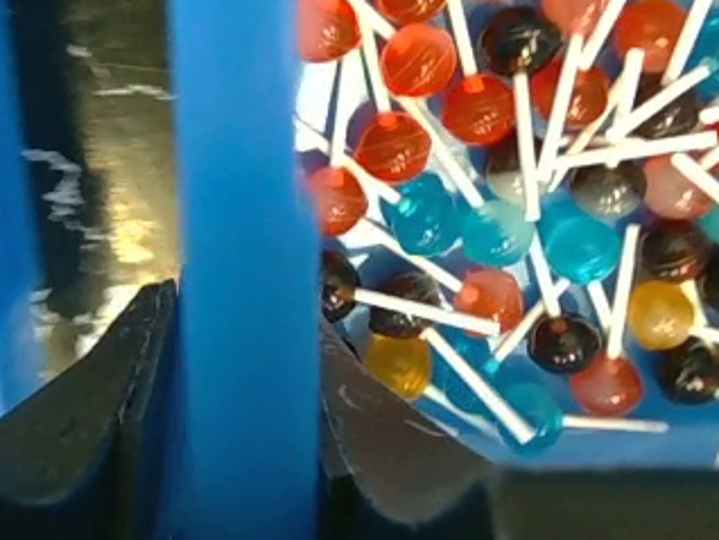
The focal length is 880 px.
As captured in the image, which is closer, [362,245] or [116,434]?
[116,434]

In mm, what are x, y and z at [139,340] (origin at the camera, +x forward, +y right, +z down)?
(108, -27, 9)

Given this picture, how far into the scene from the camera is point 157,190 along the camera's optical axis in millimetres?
191

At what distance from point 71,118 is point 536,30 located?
0.320 ft

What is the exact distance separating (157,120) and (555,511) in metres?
0.163

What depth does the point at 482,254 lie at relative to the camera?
185 mm

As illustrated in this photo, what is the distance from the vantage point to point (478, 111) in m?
0.175

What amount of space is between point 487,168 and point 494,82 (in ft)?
0.058

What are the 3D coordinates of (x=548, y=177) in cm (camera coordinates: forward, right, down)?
(18.2, 3.7, -1.9)

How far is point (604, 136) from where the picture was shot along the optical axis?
0.591 ft

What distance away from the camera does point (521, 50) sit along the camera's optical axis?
6.71 inches

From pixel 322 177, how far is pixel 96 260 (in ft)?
0.192

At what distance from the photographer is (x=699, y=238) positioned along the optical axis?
19.2 centimetres

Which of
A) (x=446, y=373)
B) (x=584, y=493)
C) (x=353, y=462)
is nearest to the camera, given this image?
(x=584, y=493)

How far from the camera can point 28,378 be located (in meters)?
0.165

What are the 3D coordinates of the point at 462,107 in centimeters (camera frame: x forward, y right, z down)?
(17.5, 2.0, -3.2)

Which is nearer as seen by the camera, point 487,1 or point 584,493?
point 584,493

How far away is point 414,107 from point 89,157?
7.1cm

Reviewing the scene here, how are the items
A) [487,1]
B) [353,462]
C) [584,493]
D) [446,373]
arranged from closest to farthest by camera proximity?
1. [584,493]
2. [353,462]
3. [487,1]
4. [446,373]

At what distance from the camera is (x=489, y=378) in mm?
200

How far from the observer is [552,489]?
0.036 m

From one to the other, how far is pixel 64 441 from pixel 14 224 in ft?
0.310
